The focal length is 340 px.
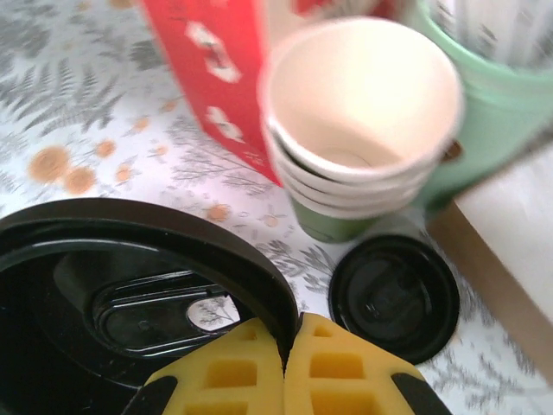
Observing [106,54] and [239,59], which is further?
[106,54]

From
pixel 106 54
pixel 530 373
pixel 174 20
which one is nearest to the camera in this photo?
pixel 174 20

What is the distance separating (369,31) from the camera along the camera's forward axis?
16.9 centimetres

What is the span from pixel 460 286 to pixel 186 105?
0.306 meters

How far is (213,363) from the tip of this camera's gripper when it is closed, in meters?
0.029

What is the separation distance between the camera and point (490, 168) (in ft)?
0.754

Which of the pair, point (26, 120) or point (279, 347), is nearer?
point (279, 347)

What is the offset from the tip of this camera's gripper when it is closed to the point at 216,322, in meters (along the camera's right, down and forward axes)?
(-0.051, 0.056, 0.174)

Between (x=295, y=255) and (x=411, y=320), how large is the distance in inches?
3.96

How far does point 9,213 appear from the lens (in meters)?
0.315

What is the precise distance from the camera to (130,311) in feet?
0.350

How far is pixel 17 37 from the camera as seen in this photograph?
40.5 centimetres

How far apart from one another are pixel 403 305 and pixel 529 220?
109 mm

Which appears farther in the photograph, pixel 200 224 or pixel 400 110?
pixel 400 110

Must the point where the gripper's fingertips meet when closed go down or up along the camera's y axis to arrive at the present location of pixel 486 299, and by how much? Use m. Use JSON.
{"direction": "down", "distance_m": 0.035}

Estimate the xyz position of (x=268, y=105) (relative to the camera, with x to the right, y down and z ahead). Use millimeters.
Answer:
(-5, -45, 151)

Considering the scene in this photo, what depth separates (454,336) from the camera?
253 mm

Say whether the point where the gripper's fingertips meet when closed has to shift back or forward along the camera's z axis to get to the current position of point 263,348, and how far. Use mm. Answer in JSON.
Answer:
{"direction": "back", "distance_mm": 20}

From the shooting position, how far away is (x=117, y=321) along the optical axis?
4.26 inches

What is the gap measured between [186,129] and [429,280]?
26.0cm

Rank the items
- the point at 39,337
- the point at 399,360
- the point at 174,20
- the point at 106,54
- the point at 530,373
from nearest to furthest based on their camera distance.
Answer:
the point at 399,360 < the point at 39,337 < the point at 174,20 < the point at 530,373 < the point at 106,54

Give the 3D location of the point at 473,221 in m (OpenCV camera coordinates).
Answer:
(0.140, 0.011, 0.242)

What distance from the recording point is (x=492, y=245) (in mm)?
235

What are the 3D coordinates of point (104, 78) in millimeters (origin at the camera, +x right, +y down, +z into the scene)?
(-195, -144, 373)

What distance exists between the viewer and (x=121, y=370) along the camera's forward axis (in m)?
0.117

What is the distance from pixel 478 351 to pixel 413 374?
0.235 meters

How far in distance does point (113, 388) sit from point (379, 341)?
0.175 meters
